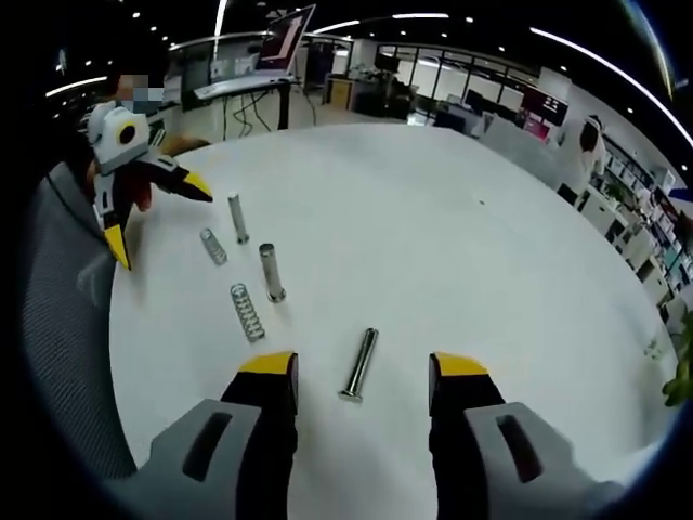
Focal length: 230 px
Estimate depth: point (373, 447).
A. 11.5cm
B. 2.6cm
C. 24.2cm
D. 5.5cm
A. 11.5cm
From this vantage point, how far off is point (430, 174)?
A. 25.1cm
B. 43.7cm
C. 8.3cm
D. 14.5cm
B. 43.7cm
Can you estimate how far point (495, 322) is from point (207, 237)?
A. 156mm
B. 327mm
B. 327mm
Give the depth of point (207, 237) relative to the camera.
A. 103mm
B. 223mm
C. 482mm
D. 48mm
B. 223mm
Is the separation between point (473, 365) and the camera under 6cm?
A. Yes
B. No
B. No
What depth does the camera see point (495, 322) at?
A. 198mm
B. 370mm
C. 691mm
A. 198mm
